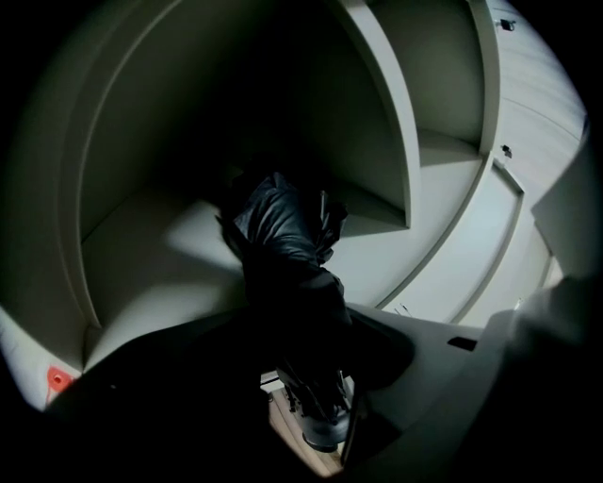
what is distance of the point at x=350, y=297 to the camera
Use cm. 20 centimeters
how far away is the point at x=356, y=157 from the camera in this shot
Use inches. 7 inches
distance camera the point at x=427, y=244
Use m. 0.16 meters
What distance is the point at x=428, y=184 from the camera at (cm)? 19 centimeters
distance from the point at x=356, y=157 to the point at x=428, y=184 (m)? 0.14 meters
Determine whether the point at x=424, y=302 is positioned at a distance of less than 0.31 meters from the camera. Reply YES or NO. YES
